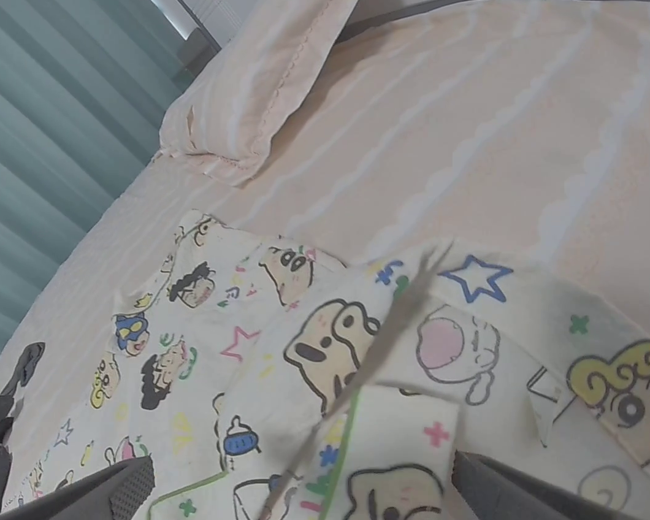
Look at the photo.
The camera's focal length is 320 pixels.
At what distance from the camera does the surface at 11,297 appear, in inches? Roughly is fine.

~41 inches

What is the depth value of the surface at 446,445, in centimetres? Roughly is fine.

~9 centimetres

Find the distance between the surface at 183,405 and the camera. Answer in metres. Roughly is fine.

~0.16 metres

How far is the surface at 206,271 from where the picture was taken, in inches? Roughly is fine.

~9 inches

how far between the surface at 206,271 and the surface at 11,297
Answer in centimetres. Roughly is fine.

~157 centimetres

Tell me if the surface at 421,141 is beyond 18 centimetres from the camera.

yes

